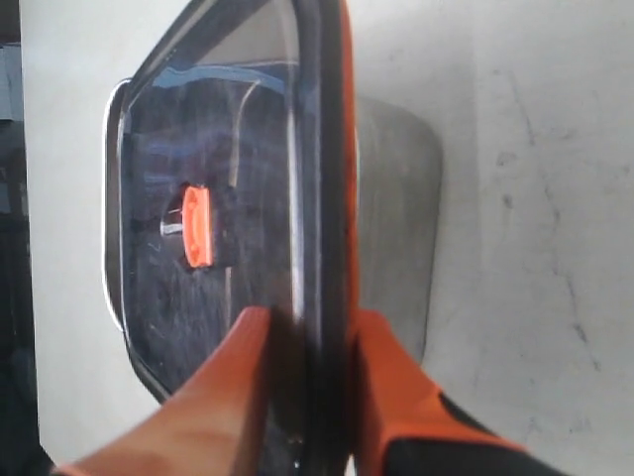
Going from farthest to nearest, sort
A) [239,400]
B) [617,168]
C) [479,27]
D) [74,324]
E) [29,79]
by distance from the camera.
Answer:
[29,79] > [74,324] > [479,27] > [617,168] > [239,400]

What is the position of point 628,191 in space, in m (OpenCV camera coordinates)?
(0.091, -0.007, 0.144)

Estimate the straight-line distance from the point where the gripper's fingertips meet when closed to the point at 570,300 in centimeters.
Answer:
9.0

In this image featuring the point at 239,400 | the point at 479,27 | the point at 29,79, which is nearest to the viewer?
the point at 239,400

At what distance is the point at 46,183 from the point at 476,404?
619 mm

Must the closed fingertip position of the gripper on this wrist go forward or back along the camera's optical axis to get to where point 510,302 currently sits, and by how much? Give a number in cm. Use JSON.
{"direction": "forward", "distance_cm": 5.2}

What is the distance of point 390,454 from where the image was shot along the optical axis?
6.3 centimetres

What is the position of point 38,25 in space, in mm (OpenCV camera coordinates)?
(-357, -247, 633)

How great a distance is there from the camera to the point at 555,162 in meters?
0.16

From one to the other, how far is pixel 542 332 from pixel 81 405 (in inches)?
21.46

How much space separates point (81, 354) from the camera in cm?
54.7

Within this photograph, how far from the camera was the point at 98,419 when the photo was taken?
50.9 centimetres

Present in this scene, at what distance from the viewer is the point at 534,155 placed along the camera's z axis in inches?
6.46

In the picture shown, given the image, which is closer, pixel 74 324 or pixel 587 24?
pixel 587 24

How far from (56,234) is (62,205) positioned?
0.05 metres

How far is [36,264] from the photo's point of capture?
693mm

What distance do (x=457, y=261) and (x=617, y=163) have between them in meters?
0.06

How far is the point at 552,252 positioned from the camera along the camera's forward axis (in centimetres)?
16.1

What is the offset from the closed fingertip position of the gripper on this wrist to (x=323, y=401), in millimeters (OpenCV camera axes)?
(2, 2, -30)

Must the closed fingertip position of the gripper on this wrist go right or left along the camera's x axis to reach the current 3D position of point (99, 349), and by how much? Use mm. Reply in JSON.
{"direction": "left", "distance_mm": 219}

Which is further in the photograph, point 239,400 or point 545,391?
point 545,391

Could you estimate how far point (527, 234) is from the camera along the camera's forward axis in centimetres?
16.7

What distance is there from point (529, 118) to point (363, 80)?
0.260 ft

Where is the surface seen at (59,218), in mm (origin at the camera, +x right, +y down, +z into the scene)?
(-309, 2, 595)

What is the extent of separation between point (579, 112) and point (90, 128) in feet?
1.54

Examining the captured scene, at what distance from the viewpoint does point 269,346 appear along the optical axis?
3.95 inches
